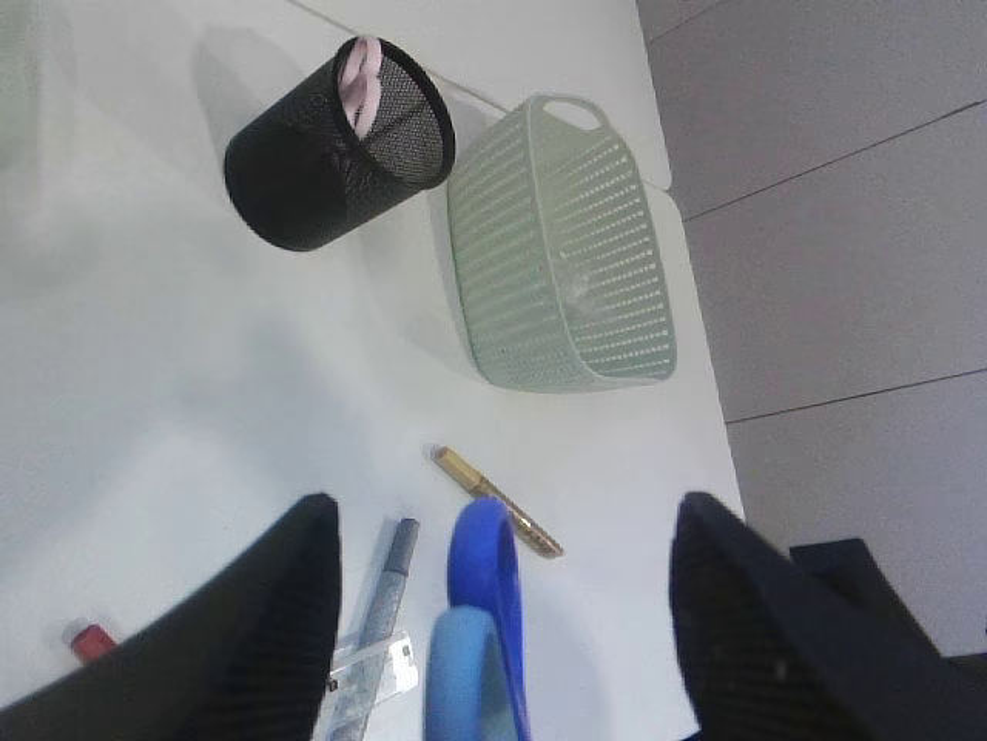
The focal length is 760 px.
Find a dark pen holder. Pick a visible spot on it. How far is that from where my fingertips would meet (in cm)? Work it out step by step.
Where the fingertips would meet: at (510, 543), depth ≈ 12.0 cm
Dark pen holder: at (306, 181), depth ≈ 39.3 cm
Forward = object depth - fingertip depth = 39.3 - 12.0 = 27.3 cm
Right of the fingertips ≈ -10.0 cm
Down from the fingertips ≈ -11.6 cm
Distance = sqrt(forward^2 + right^2 + down^2) = sqrt(27.3^2 + (-10.0)^2 + (-11.6)^2) = 31.3 cm
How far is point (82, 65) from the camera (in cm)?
38.0
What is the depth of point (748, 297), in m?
1.369
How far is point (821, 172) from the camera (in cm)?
128.9
